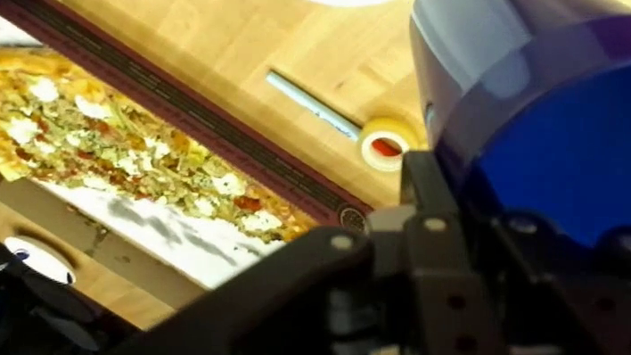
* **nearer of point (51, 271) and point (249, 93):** point (249, 93)
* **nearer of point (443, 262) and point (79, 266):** point (443, 262)
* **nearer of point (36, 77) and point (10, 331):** point (36, 77)
